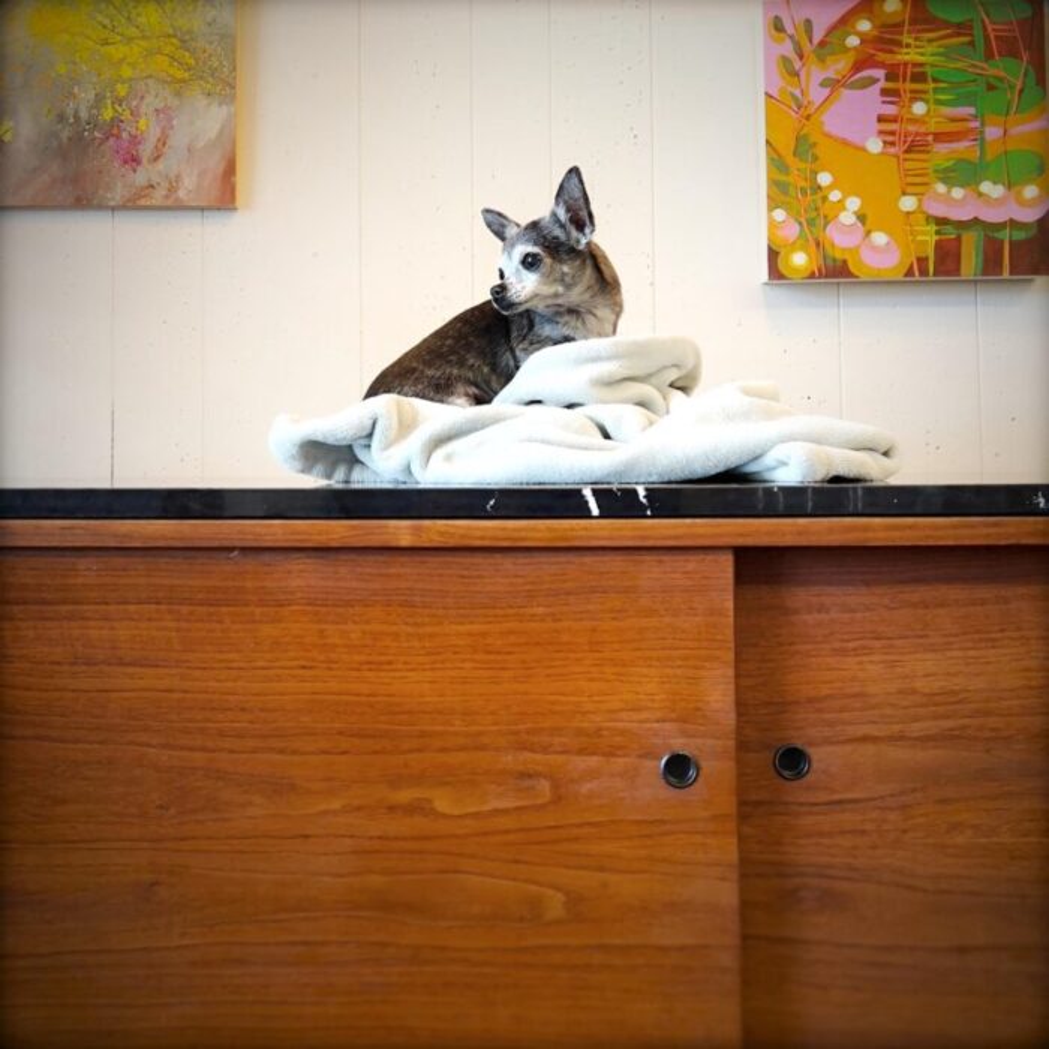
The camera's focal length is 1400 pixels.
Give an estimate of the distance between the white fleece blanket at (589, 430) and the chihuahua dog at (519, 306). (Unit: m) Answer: ~0.35 m
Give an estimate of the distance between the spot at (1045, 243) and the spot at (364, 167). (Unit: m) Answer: ~0.96 m
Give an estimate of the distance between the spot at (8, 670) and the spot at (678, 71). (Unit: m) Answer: ~1.29 m
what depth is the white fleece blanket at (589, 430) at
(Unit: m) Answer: ~1.29 m
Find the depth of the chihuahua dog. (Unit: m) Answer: ~1.59 m
